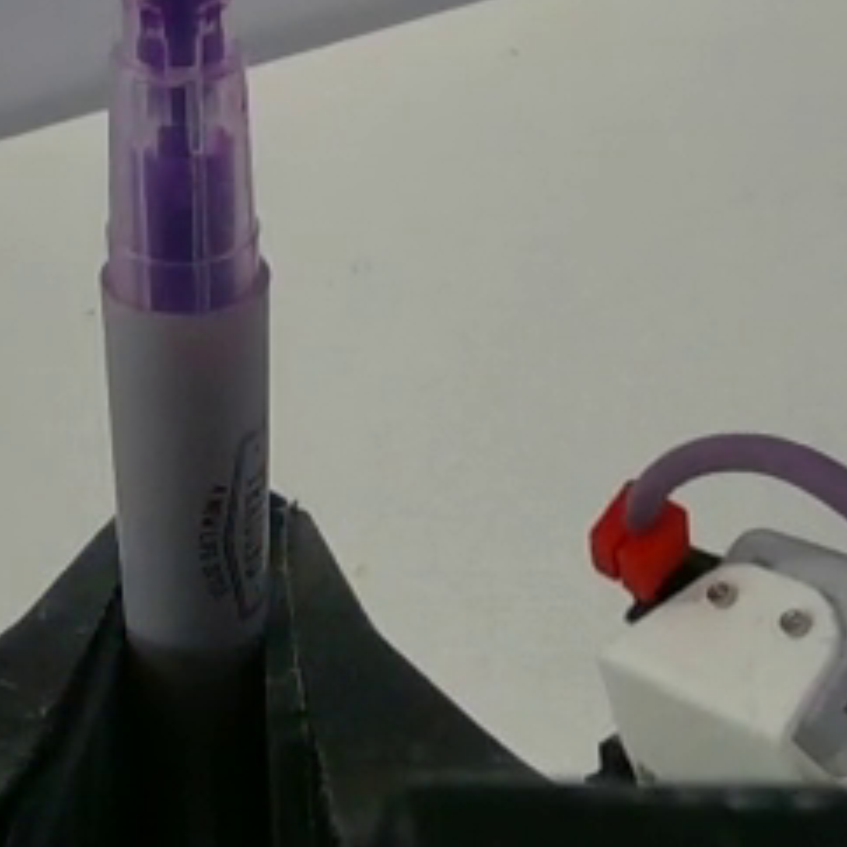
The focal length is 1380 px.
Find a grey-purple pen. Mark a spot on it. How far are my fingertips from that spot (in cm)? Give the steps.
Where the fingertips would meet: pixel (214, 538), depth: about 14.9 cm
Grey-purple pen: pixel (183, 278), depth: about 9.0 cm
Forward = object depth - fingertip depth = 9.0 - 14.9 = -5.9 cm
Right of the fingertips: about 0.0 cm
Down from the fingertips: about -2.4 cm
Straight-line distance = sqrt(forward^2 + right^2 + down^2) = sqrt((-5.9)^2 + 0.0^2 + (-2.4)^2) = 6.4 cm
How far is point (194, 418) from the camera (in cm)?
9.7
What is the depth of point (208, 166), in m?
0.087
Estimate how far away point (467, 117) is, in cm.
66.8
